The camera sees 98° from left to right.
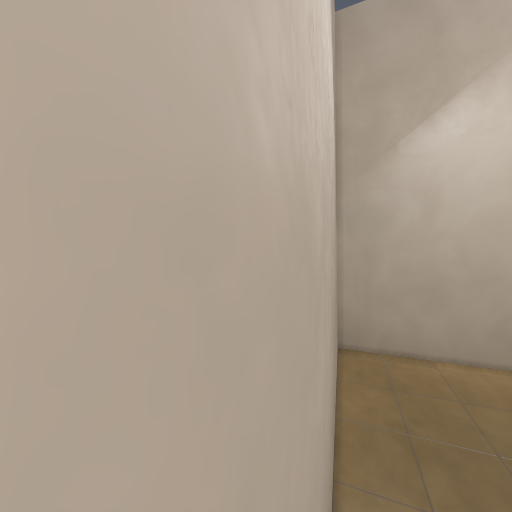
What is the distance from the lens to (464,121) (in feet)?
4.40

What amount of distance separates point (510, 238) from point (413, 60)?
4.065 ft

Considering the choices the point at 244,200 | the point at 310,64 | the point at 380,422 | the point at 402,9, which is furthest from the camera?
the point at 402,9

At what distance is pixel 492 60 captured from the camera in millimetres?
1271

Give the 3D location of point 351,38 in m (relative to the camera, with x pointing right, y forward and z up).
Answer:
(0.645, 1.506, 1.470)

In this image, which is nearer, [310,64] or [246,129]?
[246,129]

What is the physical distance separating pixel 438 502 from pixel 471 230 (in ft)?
4.51

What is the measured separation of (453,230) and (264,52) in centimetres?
179.8

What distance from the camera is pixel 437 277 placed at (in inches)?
57.59

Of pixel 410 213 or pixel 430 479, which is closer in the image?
pixel 430 479

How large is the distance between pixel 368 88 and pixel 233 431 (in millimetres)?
2003

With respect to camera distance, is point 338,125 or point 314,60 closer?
point 314,60

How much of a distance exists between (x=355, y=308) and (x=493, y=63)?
1658mm

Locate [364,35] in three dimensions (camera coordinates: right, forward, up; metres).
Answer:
(0.720, 1.478, 1.462)

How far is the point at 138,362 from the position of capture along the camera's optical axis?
42 mm

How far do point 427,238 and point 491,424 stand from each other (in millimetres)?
990

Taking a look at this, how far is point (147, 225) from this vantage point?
0.04 m

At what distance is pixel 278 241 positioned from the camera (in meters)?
0.14

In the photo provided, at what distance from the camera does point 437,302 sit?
1.48m

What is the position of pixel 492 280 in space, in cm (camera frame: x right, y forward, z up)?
(144.9, 136.5, -15.0)

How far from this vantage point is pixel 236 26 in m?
0.08

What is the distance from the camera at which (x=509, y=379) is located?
1.30 m

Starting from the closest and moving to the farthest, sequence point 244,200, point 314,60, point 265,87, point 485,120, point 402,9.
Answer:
point 244,200
point 265,87
point 314,60
point 485,120
point 402,9
